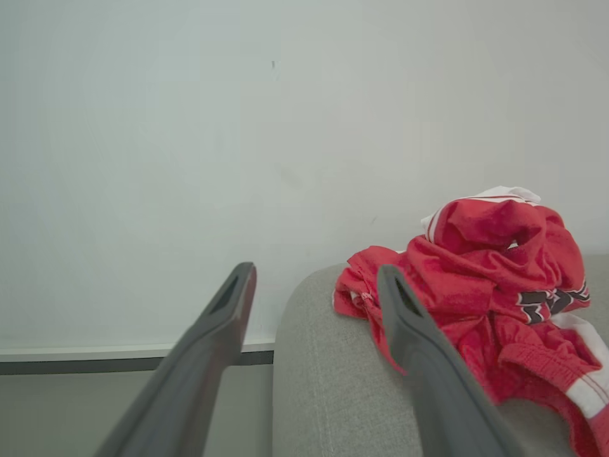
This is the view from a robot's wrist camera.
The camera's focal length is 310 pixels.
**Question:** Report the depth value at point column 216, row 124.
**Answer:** 48.6 cm

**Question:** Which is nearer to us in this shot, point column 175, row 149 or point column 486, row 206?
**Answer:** point column 486, row 206

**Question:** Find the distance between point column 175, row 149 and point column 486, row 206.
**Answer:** 44.2 cm

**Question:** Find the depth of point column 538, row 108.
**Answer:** 50.9 cm

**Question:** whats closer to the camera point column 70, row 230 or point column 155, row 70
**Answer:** point column 155, row 70

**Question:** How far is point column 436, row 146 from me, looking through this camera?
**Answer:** 52.6 cm

